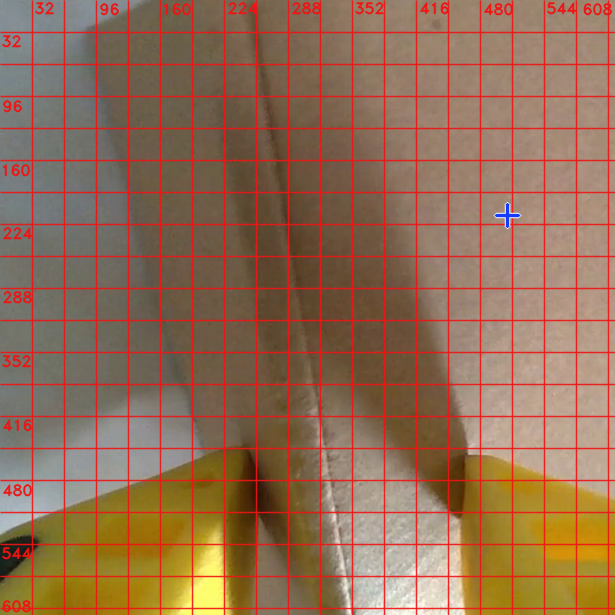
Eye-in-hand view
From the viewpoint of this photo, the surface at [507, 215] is 8 cm away.
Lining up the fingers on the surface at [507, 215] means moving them 2 cm right and 4 cm up.
